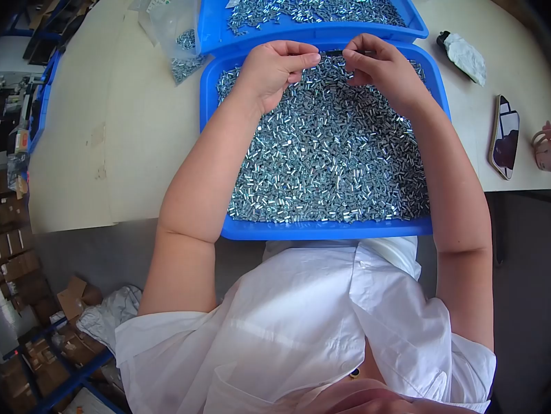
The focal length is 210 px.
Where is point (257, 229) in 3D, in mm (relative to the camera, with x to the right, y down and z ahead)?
(-28, 34, 323)

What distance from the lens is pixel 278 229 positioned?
0.319 m

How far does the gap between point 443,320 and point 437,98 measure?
296 millimetres

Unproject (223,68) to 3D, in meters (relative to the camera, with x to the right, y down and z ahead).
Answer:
(-0.084, -0.231, 0.291)

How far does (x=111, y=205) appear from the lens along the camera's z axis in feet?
1.324

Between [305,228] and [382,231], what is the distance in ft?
0.381

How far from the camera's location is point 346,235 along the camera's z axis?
0.298m

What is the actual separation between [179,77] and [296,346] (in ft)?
1.479

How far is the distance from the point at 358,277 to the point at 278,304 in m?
0.109

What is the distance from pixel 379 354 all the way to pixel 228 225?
271 millimetres

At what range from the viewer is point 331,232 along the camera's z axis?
0.991 feet

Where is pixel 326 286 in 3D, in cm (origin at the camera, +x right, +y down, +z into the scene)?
(5.6, 8.6, 21.5)

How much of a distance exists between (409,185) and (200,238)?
0.301 m

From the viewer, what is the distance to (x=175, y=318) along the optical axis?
6.06 inches

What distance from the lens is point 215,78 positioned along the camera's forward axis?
0.293m

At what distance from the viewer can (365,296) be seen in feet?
0.699

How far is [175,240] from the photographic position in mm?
243

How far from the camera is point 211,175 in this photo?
0.240 m
